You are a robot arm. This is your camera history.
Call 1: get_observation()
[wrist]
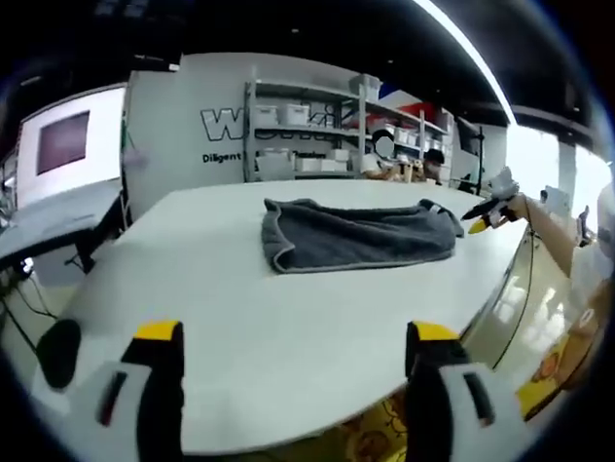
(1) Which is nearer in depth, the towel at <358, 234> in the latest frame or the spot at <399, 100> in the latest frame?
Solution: The towel at <358, 234> in the latest frame.
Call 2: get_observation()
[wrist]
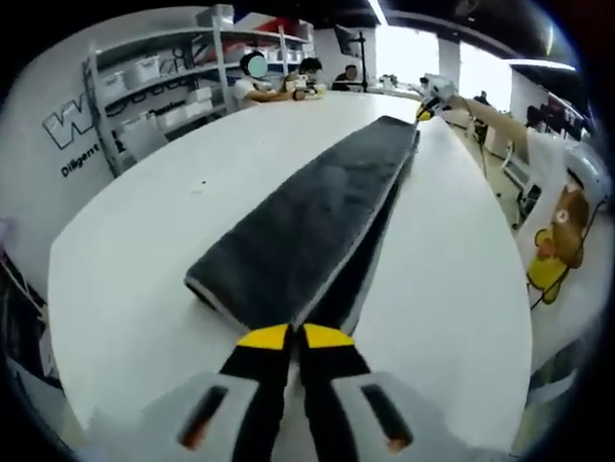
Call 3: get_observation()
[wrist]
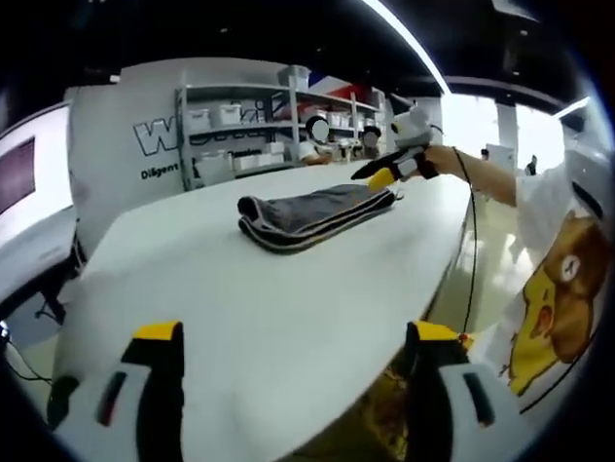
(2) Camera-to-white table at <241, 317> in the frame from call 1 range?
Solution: About 0.7 feet.
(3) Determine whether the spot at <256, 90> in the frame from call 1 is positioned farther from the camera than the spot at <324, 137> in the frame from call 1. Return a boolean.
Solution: False
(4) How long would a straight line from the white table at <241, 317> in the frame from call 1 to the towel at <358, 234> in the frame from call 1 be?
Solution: About 0.9 feet.
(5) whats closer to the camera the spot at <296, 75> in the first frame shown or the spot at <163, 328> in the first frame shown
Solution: The spot at <163, 328> in the first frame shown.
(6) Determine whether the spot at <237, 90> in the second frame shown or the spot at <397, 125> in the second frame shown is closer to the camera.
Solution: The spot at <397, 125> in the second frame shown.
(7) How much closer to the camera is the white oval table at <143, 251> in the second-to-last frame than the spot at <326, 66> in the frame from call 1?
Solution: 8.1 feet.
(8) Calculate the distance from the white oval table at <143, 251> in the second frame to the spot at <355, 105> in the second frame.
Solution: About 3.7 feet.
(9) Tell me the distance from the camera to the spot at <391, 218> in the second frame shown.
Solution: About 0.9 feet.
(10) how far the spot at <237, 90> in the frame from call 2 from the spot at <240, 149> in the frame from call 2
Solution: About 4.0 feet.
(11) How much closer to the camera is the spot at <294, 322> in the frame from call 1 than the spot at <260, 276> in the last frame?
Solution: 0.2 feet.
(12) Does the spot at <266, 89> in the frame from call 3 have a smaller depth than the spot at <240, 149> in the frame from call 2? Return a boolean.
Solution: False
